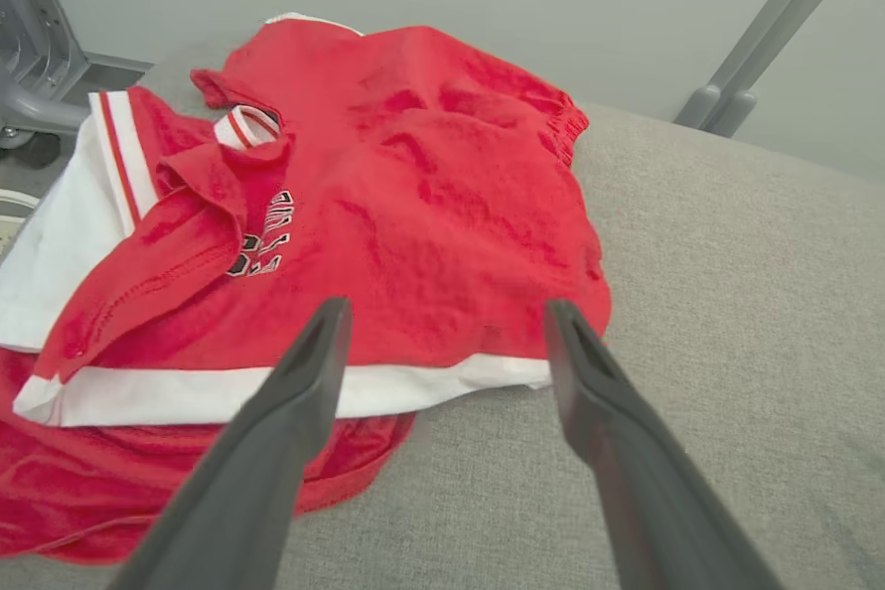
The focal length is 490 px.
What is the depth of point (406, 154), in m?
0.246
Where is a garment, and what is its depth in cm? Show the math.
Pixel: (388, 199)
Edges: (25, 230), (583, 208)
Span in the image = √((583 - 25)² + (230 - 208)²) = 558 px
Physical span ≈ 24.8 cm
Depth = focal length × physical span / span in the image = 490 × 24.8 / 558 = 21.8 cm
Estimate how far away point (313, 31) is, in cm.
37.0
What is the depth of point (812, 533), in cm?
22.7
